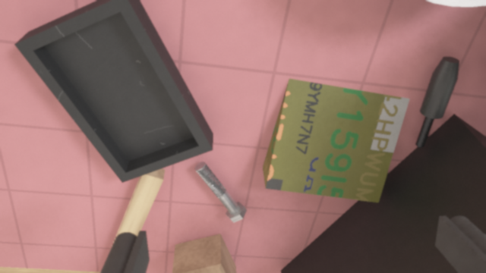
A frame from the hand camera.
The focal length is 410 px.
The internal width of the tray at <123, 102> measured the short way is 36 millimetres.
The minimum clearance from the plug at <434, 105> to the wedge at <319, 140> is 5 millimetres.
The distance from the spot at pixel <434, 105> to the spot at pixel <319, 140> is 50 millimetres.
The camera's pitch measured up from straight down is 35 deg.
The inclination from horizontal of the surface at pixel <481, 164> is 90 deg.
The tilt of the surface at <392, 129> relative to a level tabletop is 18 deg.
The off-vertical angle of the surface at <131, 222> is 90 deg.
